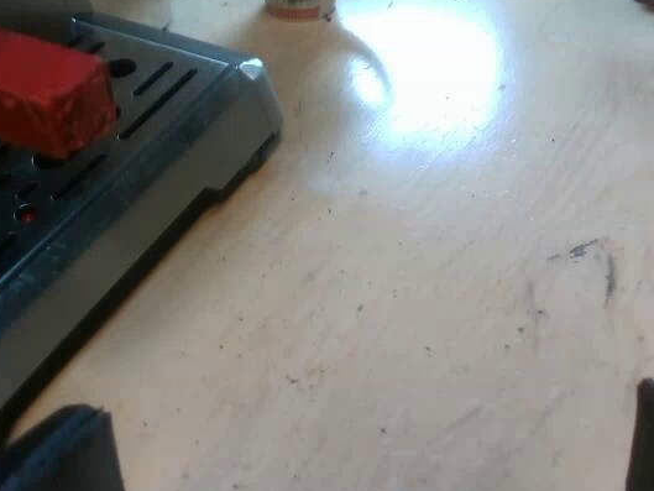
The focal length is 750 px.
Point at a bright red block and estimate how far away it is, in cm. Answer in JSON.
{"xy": [38, 93], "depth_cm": 16.3}
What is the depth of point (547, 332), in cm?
35.2
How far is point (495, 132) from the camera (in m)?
0.454
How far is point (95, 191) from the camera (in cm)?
34.1
